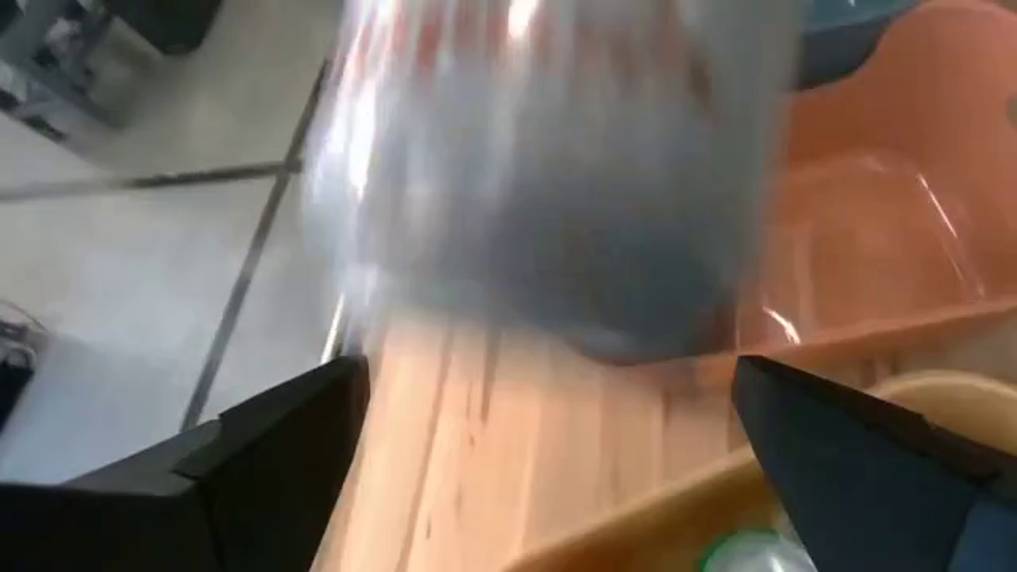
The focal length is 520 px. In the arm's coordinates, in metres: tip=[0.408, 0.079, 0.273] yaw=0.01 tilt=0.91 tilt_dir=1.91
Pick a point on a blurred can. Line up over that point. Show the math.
Blurred can: pixel (547, 167)
Spot straight below the gripper: (667, 480)
Offset right in the picture ≈ 0.003 m
Offset up in the picture ≈ 0.047 m
Picture right, in the arm's axes = (cos(yaw), sin(yaw)) = (cos(0.01), sin(0.01)) = (1.000, 0.010)
Picture up, in the arm's axes = (-sin(yaw), cos(yaw)) = (-0.010, 1.000)
Move = offset right × picture right + offset up × picture up = 0.003 × (1.000, 0.010) + 0.047 × (-0.010, 1.000) = (0.003, 0.047) m
Goal = tip + move = (0.408, 0.079) + (0.003, 0.047) = (0.411, 0.126) m
Length of the move = √(0.003² + 0.047²) = 0.047 m
Lined up before the move (within 0.02 m)? 0.047 ≥ 0.02, so no
